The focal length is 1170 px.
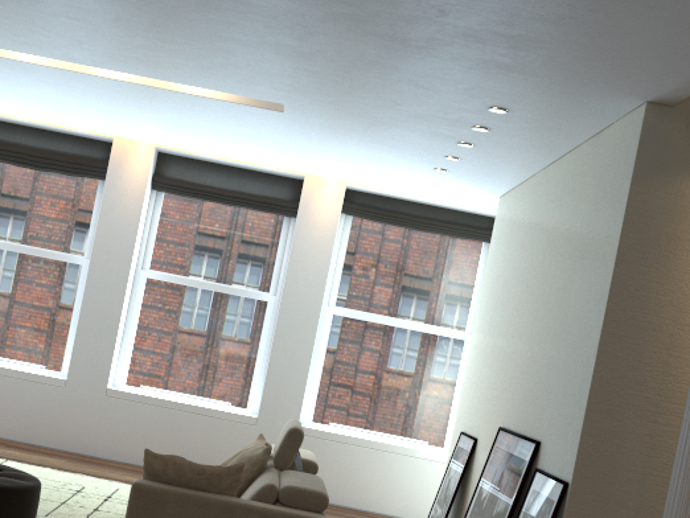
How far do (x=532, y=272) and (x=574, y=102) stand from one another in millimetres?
1915

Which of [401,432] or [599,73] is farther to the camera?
[401,432]

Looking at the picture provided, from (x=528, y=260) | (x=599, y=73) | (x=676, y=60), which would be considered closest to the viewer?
(x=676, y=60)

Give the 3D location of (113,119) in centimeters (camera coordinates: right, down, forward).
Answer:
(-197, -118, 997)

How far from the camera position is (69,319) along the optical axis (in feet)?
36.9

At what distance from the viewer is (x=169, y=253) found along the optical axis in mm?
11388

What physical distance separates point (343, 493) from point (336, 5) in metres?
6.37

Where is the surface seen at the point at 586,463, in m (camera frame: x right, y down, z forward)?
(1.24, 1.06, 6.08)

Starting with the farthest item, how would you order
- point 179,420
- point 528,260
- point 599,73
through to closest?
1. point 179,420
2. point 528,260
3. point 599,73

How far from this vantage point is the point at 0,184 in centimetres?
1134

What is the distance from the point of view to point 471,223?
11486 mm

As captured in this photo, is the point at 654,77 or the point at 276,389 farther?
the point at 276,389

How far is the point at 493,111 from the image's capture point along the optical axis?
706 cm

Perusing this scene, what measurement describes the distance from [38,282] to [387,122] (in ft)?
15.6

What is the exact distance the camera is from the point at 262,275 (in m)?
11.4

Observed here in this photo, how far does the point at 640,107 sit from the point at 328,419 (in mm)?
5768

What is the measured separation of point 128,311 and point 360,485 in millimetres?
2792

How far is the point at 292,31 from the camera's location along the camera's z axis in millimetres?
6129

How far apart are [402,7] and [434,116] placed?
2.18 m

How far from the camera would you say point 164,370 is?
11.3 meters

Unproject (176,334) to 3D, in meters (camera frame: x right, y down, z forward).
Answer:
(-1.64, 0.74, 11.30)

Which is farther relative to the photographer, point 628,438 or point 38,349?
point 38,349

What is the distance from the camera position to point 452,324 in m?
11.5
